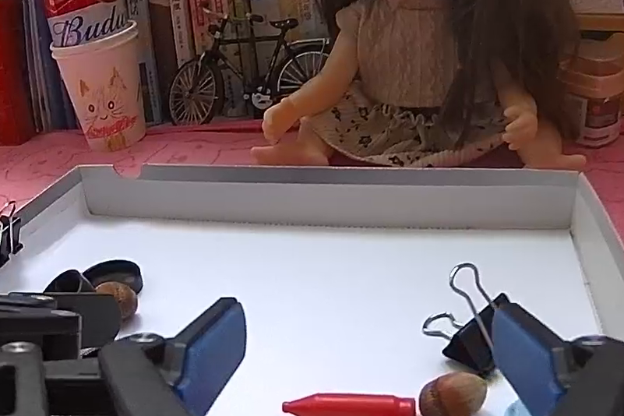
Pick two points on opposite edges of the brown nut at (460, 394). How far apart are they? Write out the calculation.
True size ≈ 2.4 cm
Endpoints: (420, 413), (485, 383)
Apparent size = √((485 - 420)² + (413 - 383)²) = 72 px
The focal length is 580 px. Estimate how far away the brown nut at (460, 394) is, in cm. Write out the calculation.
Depth = focal length × true size / apparent size = 580 × 2.4 / 72 = 19.3 cm
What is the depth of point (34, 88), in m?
0.513
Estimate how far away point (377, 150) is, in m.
0.419
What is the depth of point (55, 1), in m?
0.402
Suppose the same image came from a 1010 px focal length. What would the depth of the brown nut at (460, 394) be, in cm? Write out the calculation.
Depth = focal length × true size / apparent size = 1010 × 2.4 / 72 = 33.7 cm
